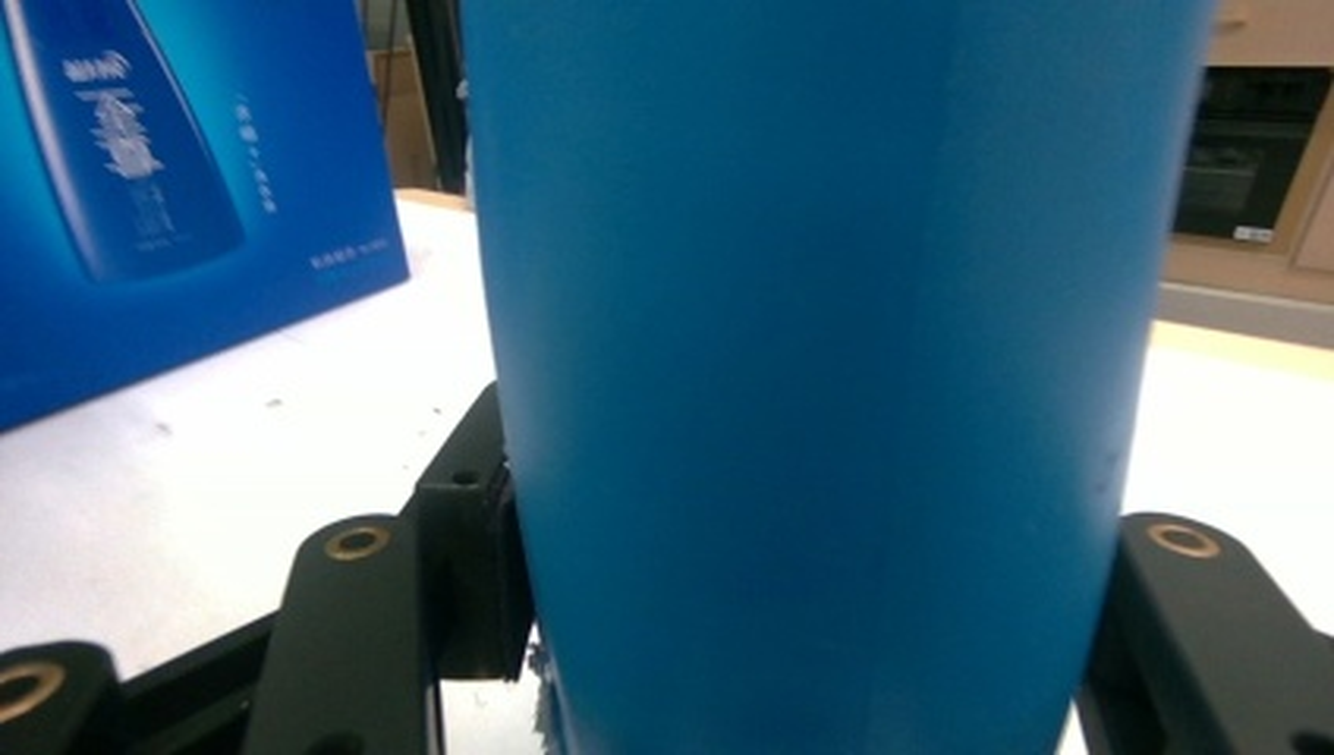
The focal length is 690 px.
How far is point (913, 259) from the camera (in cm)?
4.2
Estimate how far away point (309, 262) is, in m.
0.40
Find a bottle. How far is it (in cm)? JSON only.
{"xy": [835, 363], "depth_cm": 4.5}
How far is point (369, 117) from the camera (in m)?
0.40
